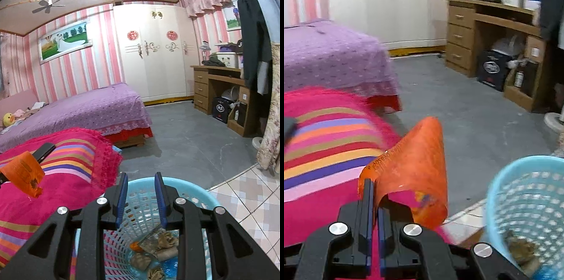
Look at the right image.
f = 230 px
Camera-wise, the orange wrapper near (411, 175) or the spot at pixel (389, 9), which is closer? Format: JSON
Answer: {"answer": "orange wrapper near (411, 175)"}
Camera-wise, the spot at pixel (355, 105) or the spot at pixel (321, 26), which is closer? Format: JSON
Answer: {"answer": "spot at pixel (355, 105)"}
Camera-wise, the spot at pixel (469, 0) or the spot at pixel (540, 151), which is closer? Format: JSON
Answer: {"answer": "spot at pixel (540, 151)"}
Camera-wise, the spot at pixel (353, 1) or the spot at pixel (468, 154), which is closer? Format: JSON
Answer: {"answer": "spot at pixel (468, 154)"}
